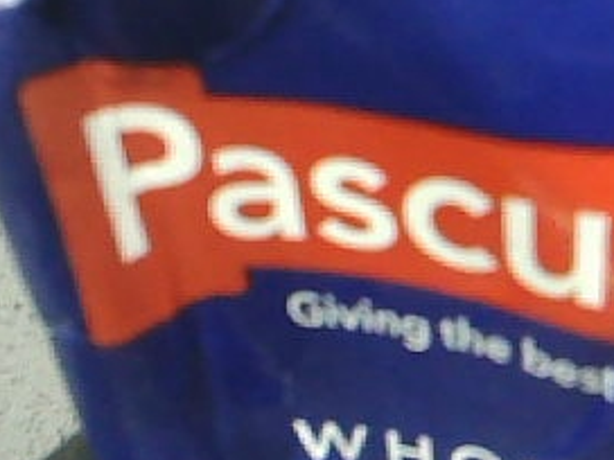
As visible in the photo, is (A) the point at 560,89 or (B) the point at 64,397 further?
(B) the point at 64,397

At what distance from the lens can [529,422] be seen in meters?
0.073

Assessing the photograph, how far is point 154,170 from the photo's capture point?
69 millimetres

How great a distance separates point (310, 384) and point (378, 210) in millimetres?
17

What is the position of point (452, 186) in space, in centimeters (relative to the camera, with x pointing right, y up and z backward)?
(0.8, 0.3, -6.3)

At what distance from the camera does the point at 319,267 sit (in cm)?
7.0

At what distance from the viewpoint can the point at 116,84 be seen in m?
0.065

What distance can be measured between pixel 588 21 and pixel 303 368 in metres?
0.033

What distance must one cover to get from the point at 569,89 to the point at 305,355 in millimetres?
28

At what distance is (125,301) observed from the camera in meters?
0.074

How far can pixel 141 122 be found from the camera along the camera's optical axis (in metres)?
0.066

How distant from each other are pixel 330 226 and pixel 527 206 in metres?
0.012

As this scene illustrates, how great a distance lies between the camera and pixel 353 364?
0.075m

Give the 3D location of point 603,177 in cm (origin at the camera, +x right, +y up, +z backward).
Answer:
(1.6, 0.3, -6.0)

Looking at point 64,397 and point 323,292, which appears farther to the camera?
point 64,397

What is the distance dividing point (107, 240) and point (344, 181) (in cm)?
1.6

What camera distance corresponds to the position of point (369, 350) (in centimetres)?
7.4

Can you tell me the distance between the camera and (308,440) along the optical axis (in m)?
0.081

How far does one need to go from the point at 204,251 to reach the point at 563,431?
0.087ft

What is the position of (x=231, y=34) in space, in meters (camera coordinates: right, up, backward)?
(-0.004, 0.011, -0.061)
